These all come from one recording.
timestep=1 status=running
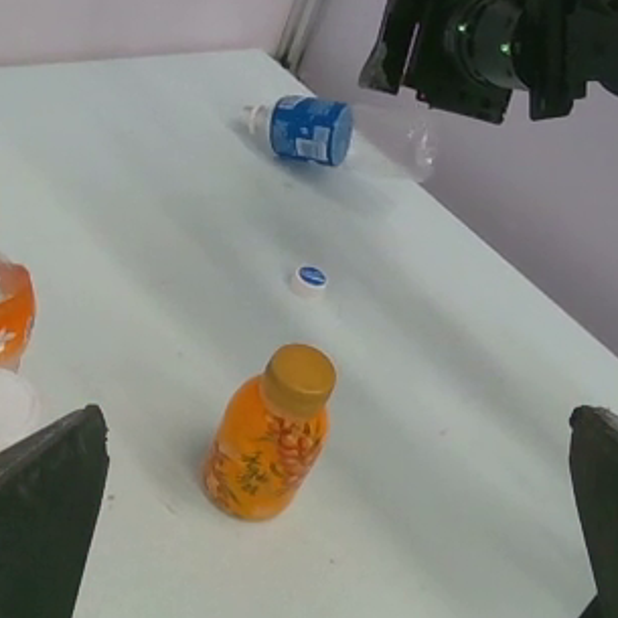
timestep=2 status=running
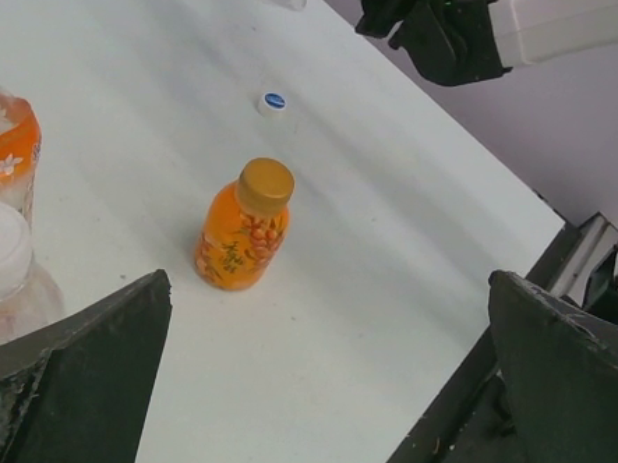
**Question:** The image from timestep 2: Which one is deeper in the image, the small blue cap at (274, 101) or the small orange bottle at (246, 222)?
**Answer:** The small blue cap lies farther out.

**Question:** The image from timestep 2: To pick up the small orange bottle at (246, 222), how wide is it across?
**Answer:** Best guess: 62 mm.

